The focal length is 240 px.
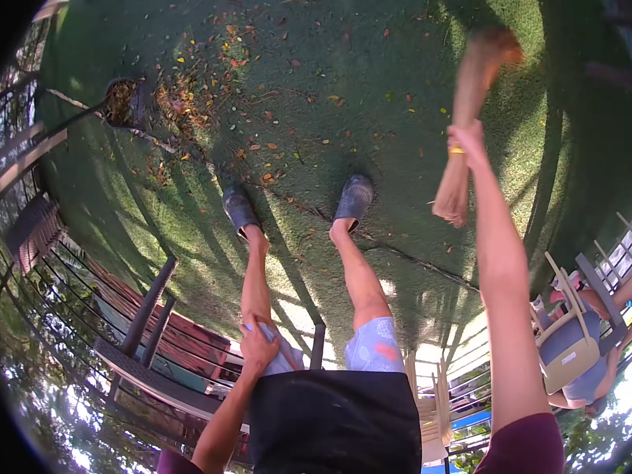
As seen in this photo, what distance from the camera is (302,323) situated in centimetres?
143.5

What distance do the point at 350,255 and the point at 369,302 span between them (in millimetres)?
211

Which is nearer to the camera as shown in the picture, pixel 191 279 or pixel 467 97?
pixel 467 97

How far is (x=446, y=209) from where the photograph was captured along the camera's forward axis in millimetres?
401

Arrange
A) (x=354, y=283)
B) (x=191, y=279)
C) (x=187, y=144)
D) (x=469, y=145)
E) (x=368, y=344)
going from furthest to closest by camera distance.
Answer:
(x=191, y=279) > (x=187, y=144) > (x=354, y=283) > (x=368, y=344) > (x=469, y=145)

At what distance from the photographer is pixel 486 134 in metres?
0.628

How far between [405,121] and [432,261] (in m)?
0.652

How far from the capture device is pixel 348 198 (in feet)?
2.699

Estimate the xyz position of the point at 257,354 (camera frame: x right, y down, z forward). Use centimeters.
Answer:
(-13.6, 26.1, 48.4)

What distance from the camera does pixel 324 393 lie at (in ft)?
1.306

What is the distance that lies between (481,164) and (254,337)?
0.607 metres

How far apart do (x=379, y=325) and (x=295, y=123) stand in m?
0.642

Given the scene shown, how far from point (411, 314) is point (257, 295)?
95.5cm

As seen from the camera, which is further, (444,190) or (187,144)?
(187,144)

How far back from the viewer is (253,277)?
0.769 meters

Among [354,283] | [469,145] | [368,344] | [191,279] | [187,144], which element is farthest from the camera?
[191,279]

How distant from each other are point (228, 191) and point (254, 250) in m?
0.238

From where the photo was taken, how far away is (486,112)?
58.9cm

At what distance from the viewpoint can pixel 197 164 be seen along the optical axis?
0.842 meters

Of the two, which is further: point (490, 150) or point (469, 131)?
point (490, 150)

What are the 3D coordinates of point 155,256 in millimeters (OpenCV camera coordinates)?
(-972, 124, 1220)

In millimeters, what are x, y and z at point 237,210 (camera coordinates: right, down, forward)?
(-297, -97, 881)

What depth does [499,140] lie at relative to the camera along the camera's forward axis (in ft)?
2.103
